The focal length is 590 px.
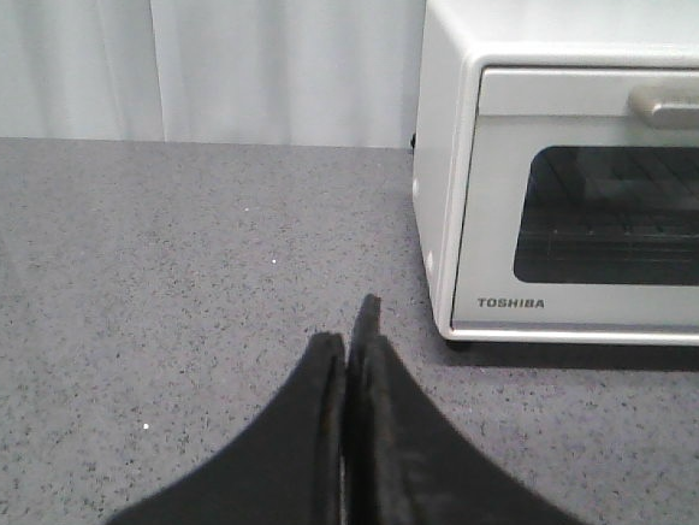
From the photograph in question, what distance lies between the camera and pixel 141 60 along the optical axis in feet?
2.243

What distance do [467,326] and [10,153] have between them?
0.599 meters

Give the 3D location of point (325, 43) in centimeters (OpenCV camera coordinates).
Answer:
(-2.8, -25.3, 67.7)

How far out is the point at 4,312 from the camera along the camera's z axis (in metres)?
0.442

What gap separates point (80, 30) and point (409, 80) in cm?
38.0

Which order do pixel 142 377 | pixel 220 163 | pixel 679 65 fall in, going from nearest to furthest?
pixel 679 65 < pixel 142 377 < pixel 220 163

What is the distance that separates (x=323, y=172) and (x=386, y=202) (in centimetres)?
10.1

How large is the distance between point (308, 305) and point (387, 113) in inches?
13.76

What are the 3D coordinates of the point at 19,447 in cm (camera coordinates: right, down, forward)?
(-18.3, 10.2, 33.6)

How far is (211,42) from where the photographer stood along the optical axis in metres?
0.673

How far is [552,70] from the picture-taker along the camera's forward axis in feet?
0.954

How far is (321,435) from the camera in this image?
3.21 inches

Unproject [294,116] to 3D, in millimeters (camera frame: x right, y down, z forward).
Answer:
(-68, -179, 718)

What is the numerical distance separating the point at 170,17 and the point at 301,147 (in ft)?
0.672

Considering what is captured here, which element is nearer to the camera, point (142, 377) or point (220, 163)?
point (142, 377)

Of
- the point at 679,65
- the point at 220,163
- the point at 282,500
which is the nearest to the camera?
the point at 282,500

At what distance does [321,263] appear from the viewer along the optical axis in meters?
0.503

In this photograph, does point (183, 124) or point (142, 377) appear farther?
point (183, 124)

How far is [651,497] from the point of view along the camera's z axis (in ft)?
1.013

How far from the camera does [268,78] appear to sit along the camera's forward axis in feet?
2.281

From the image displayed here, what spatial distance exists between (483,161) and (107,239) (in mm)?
361

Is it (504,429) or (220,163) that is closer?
(504,429)

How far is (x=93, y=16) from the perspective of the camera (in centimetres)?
65.9
